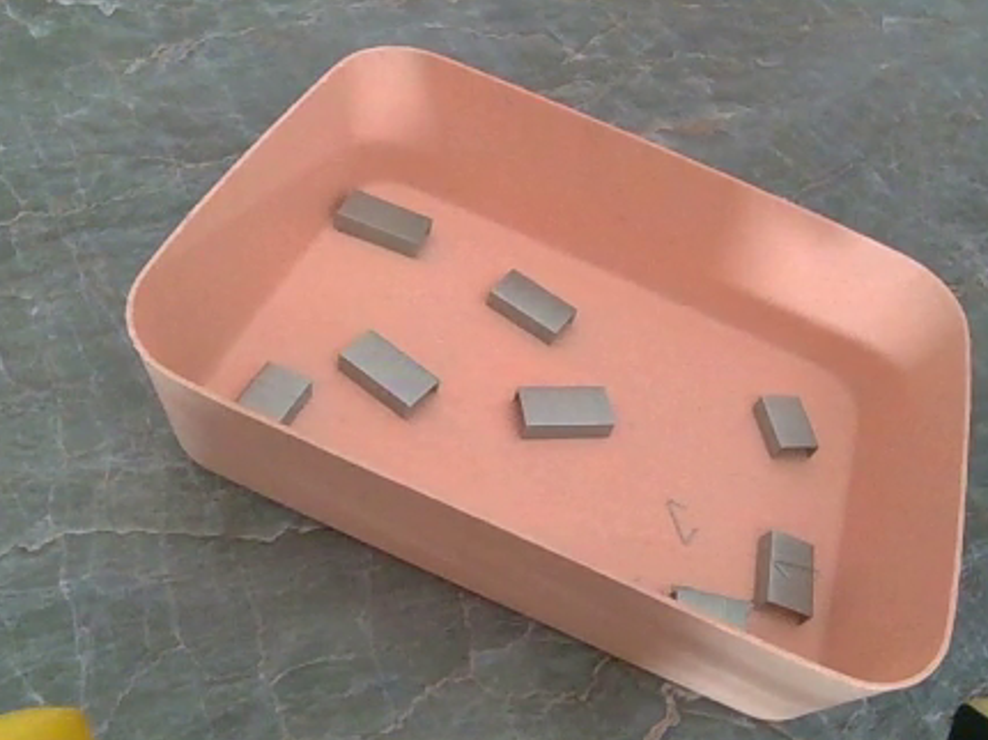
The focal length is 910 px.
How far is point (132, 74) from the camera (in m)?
0.286
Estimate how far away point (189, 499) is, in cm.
20.8
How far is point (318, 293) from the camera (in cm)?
24.8
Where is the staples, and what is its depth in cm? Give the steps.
Position in the image: (564, 410)
Edge pixels: (520, 412), (614, 412)
Apparent size = 614 - 520 = 94 px
Physical size ≈ 2.6 cm
Distance from the camera = focal length · physical size / apparent size = 910 · 2.6 / 94 = 25.2 cm
